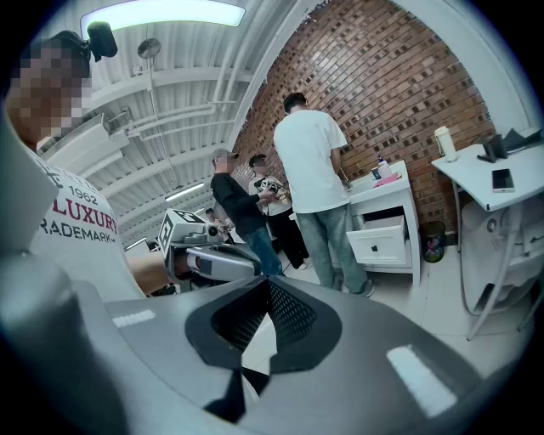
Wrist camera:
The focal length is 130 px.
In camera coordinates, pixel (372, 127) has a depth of 882 mm.
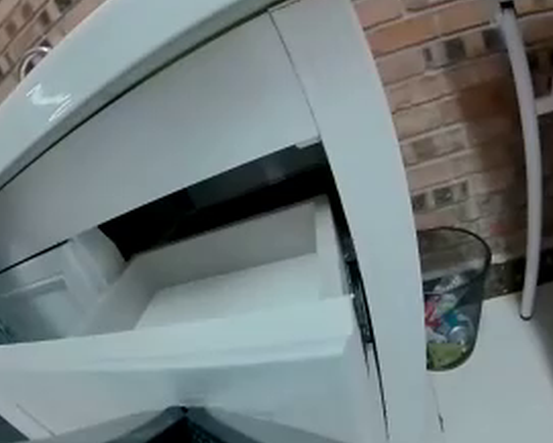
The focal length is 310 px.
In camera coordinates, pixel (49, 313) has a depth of 329 mm.
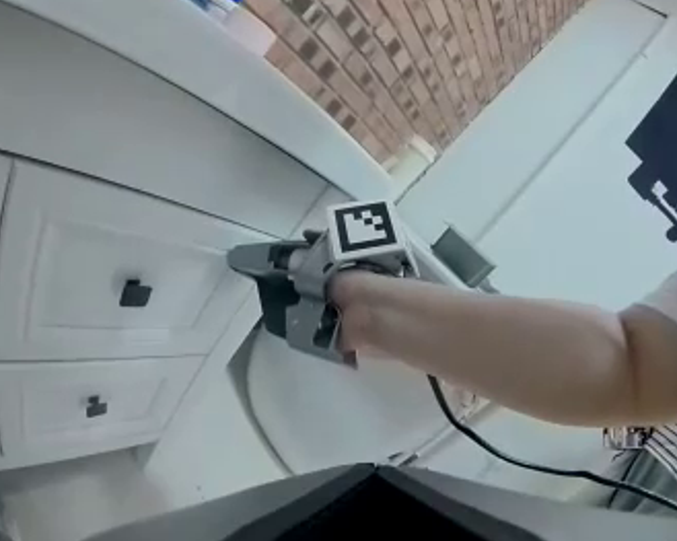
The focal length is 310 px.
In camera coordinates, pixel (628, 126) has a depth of 1025 mm.
